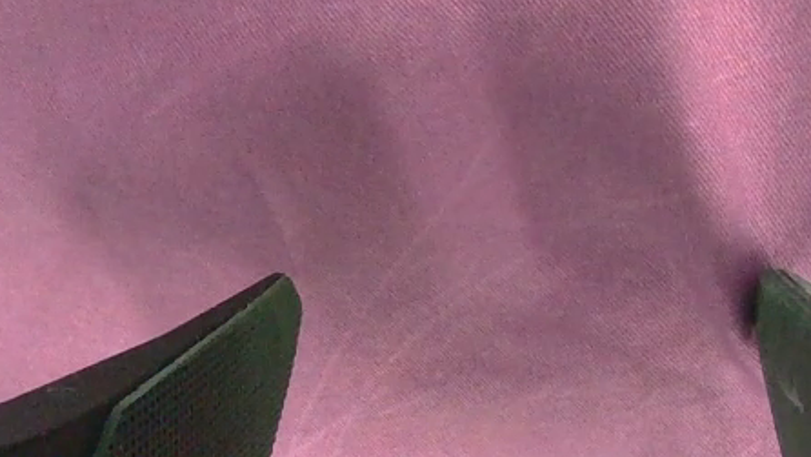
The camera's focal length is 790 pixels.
What distance along the pointing axis separates the jaws from the cloth located at (x=510, y=39)?
A) 5.5 cm B) 2.7 cm
B) 2.7 cm
